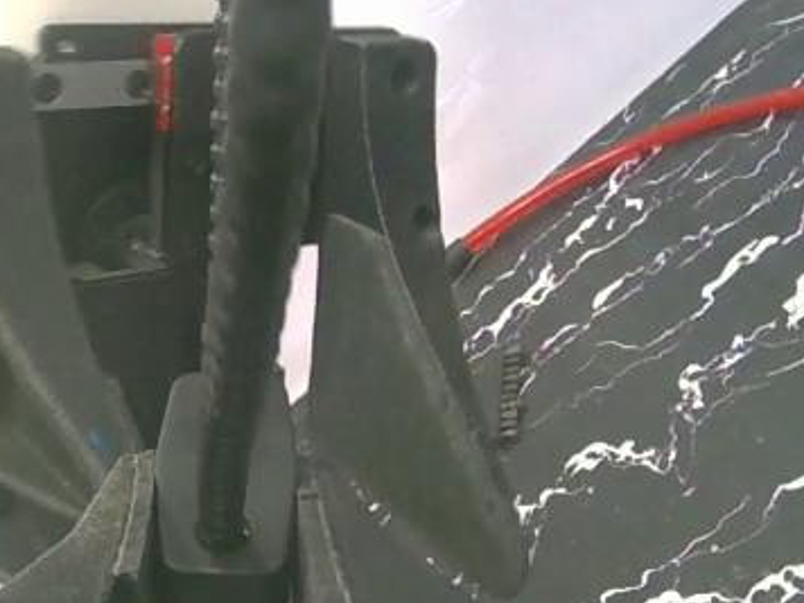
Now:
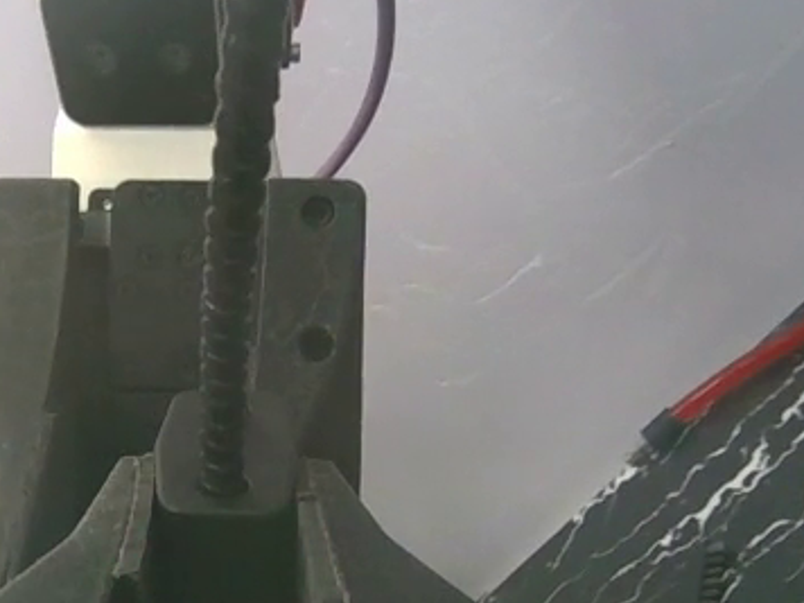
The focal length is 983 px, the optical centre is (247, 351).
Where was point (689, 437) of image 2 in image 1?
[479, 263]
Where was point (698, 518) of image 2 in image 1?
[492, 329]
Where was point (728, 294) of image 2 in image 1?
[509, 143]
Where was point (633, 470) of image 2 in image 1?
hidden
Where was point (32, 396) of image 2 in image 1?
moved
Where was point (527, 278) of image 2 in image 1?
hidden
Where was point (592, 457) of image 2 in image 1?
hidden
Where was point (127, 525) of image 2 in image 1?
on the gripper
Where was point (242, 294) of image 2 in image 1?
moved
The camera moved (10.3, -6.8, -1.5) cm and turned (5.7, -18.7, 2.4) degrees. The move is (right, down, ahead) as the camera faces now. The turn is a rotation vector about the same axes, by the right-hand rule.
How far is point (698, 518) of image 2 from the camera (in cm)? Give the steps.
In image 1: (492, 329)
Lens distortion: small
Corrected for the turn = (492, 329) rotated by (-5.7, 18.7, -2.4) degrees = (880, 413)
Shift in x = 880 - 698 = 182 px
Pixels from centre = 880 - 247 = 633 px
Depth = (focal length * move right - pixels from centre * move ahead) / shift = (983 * 10.3 - 633 * (-1.5)) / 182 = (10124.9 - (-949.5)) / 182 = 11074.4 / 182 = 60.8 cm
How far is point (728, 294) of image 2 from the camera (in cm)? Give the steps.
In image 1: (509, 143)
Lens distortion: small
Corrected for the turn = (509, 143) rotated by (-5.7, 18.7, -2.4) degrees = (883, 200)
Shift in x = 883 - 728 = 155 px
Pixels from centre = 883 - 247 = 636 px
Depth = (focal length * move right - pixels from centre * move ahead) / shift = (983 * 10.3 - 636 * (-1.5)) / 155 = (10124.9 - (-954)) / 155 = 11078.9 / 155 = 71.5 cm
